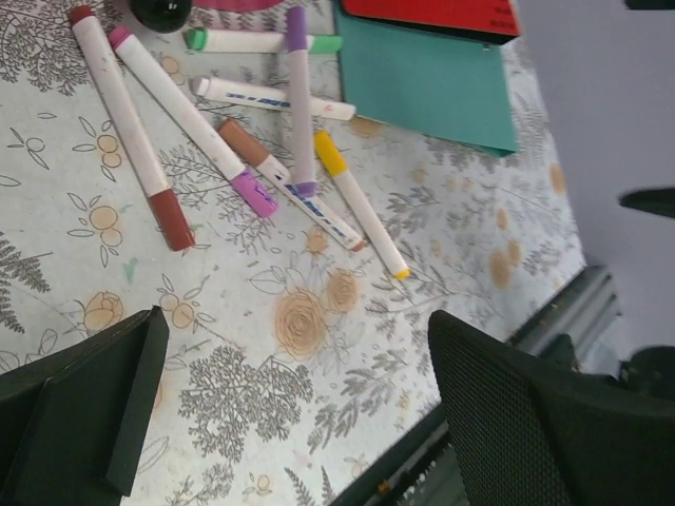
Please report the distance between the lens and the surface at [366, 249]. Tell me briefly.
Answer:
13.0 inches from the camera.
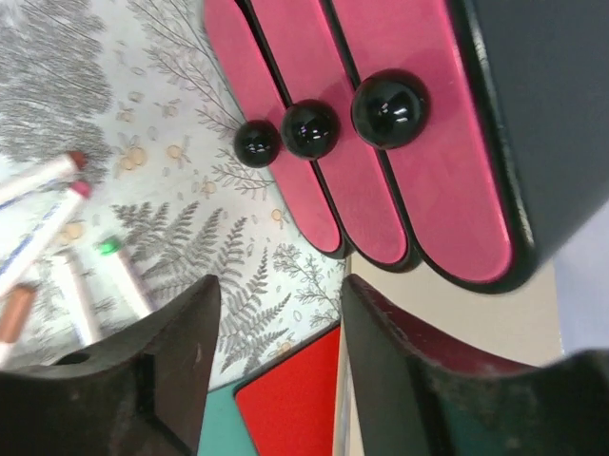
Please report the distance between the lens and the surface at [70, 268]. Tell me briefly.
Answer:
9.1 inches from the camera.
